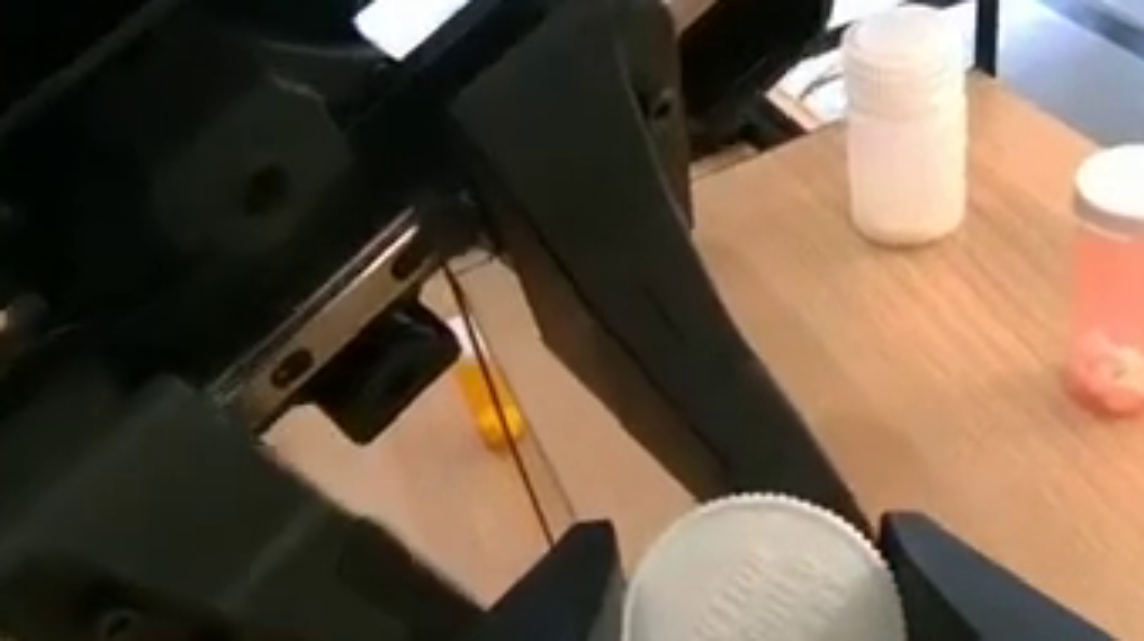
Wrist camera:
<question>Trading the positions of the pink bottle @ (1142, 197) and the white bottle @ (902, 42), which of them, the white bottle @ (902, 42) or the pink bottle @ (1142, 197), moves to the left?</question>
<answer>the pink bottle</answer>
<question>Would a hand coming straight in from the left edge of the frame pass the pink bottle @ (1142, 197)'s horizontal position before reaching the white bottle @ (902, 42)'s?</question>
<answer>no</answer>
